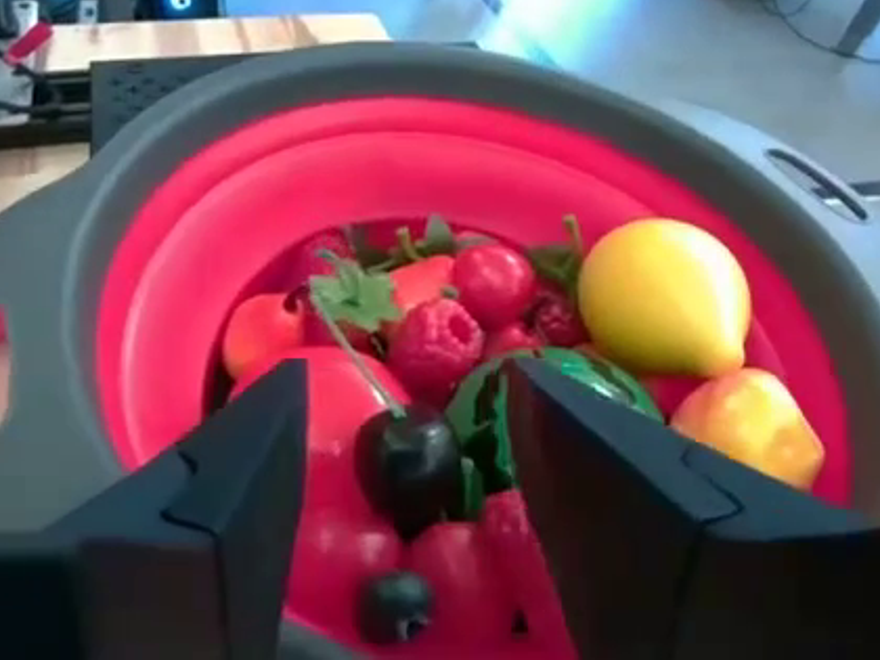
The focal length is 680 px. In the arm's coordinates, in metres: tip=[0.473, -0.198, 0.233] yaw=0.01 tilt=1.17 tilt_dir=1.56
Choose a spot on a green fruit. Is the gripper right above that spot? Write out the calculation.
Green fruit: pixel (478, 407)
Spot straight below the gripper: (395, 521)
Offset right in the image ≈ 0.021 m
Offset up in the image ≈ 0.030 m
Image right, in the arm's axes = (cos(yaw), sin(yaw)) = (cos(0.01), sin(0.01)) = (1.000, 0.010)
Image up, in the arm's axes = (-sin(yaw), cos(yaw)) = (-0.010, 1.000)
Move = offset right × image right + offset up × image up = 0.021 × (1.000, 0.010) + 0.030 × (-0.010, 1.000) = (0.021, 0.030) m
Goal = tip + move = (0.473, -0.198) + (0.021, 0.030) = (0.494, -0.168) m
Length of the move = √(0.021² + 0.030²) = 0.037 m
Lined up (within 0.02 m)? 0.037 ≥ 0.02, so no
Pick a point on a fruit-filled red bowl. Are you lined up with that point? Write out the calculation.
Fruit-filled red bowl: pixel (348, 135)
Spot straight below the gripper: (395, 521)
Offset right in the image ≈ -0.012 m
Offset up in the image ≈ 0.132 m
Image right, in the arm's axes = (cos(yaw), sin(yaw)) = (cos(0.01), sin(0.01)) = (1.000, 0.010)
Image up, in the arm's axes = (-sin(yaw), cos(yaw)) = (-0.010, 1.000)
Move = offset right × image right + offset up × image up = -0.012 × (1.000, 0.010) + 0.132 × (-0.010, 1.000) = (-0.013, 0.132) m
Goal = tip + move = (0.473, -0.198) + (-0.013, 0.132) = (0.460, -0.066) m
Length of the move = √((-0.013)² + 0.132²) = 0.133 m
Lined up (within 0.02 m)? 0.133 ≥ 0.02, so no
